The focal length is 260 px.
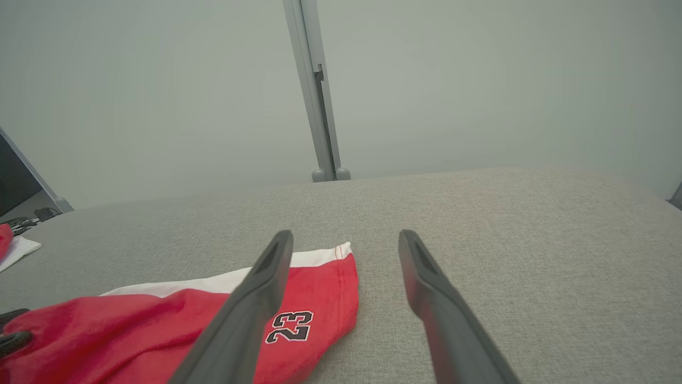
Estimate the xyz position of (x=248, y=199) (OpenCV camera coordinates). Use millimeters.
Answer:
(-149, -23, 420)

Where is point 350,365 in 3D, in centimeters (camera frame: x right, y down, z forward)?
(0.7, 10.8, 18.7)

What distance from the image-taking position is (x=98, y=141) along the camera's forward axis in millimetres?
772

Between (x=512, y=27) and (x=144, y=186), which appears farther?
(x=144, y=186)

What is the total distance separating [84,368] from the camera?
0.547ft

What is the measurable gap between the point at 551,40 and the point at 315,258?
0.673m

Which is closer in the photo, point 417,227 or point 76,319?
point 76,319

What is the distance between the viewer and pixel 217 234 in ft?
1.107

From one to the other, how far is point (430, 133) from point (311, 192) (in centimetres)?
41.9

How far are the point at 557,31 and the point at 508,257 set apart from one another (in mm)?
575

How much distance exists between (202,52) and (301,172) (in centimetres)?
37.5

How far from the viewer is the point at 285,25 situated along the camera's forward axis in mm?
569

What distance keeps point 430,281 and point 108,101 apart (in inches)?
38.00

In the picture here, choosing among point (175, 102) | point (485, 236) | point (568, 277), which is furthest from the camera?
point (175, 102)

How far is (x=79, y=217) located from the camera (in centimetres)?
47.3

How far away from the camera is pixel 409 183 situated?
1.324 ft

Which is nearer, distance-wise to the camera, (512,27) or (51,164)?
(512,27)

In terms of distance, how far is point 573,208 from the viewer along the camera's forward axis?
293 mm

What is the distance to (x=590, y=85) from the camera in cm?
56.6

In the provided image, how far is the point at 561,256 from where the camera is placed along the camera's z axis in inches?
9.36

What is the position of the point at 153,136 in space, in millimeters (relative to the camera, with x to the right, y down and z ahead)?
(-543, -226, 750)

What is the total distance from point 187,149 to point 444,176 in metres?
0.719

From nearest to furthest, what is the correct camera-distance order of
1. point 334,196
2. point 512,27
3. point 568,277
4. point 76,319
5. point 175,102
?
point 76,319 < point 568,277 < point 334,196 < point 512,27 < point 175,102
